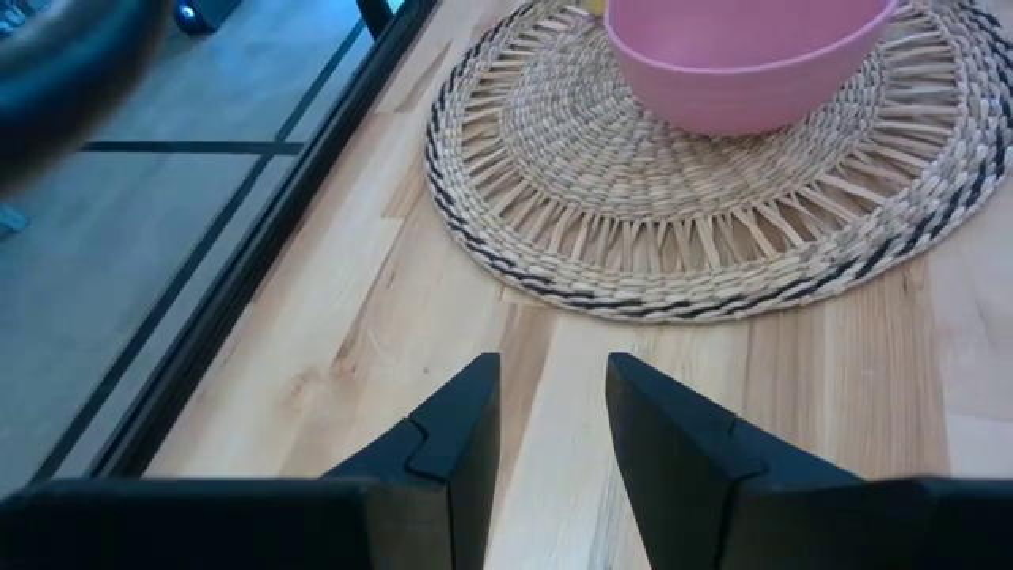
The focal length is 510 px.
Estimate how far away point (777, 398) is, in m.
0.237
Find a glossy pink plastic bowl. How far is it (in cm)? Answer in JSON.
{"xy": [705, 45], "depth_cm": 35.1}
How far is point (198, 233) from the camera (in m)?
1.908
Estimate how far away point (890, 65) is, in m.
0.321
